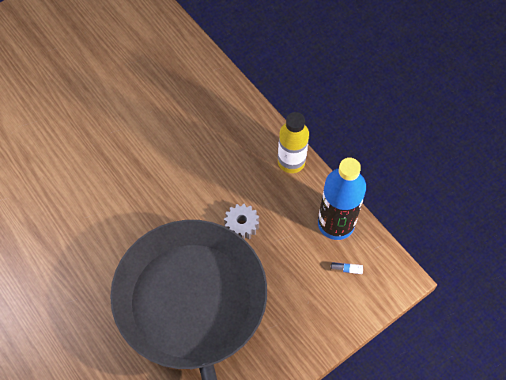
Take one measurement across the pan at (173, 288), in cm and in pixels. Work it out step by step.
Physical size ≈ 23.7 cm
Edge pixels: (117, 267), (260, 321)
Size in pixels = √((260 - 117)² + (321 - 267)²) = 153 px
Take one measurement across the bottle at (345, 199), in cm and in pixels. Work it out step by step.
Physical size ≈ 5.9 cm
Edge pixels: (323, 194), (361, 203)
Size in pixels = √((361 - 323)² + (203 - 194)²) = 39 px
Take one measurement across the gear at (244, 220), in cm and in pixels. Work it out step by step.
Physical size ≈ 5.4 cm
Edge pixels: (230, 211), (257, 229)
Size in pixels = √((257 - 230)² + (229 - 211)²) = 32 px
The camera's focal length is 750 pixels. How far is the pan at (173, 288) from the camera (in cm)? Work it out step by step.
Distance = focal length × physical size / size in pixels = 750 × 23.7 / 153 = 116.2 cm
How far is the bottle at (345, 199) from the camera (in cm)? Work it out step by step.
Distance = focal length × physical size / size in pixels = 750 × 5.9 / 39 = 113.5 cm
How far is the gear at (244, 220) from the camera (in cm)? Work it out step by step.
Distance = focal length × physical size / size in pixels = 750 × 5.4 / 32 = 126.6 cm
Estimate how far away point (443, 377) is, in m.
2.051
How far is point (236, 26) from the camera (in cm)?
260.4
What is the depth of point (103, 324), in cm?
116.4
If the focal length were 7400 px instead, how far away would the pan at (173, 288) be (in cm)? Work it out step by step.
Distance = focal length × physical size / size in pixels = 7400 × 23.7 / 153 = 1146.3 cm
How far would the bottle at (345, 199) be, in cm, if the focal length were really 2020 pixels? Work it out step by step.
Distance = focal length × physical size / size in pixels = 2020 × 5.9 / 39 = 305.6 cm
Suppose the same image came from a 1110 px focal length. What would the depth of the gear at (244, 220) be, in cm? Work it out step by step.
Distance = focal length × physical size / size in pixels = 1110 × 5.4 / 32 = 187.3 cm
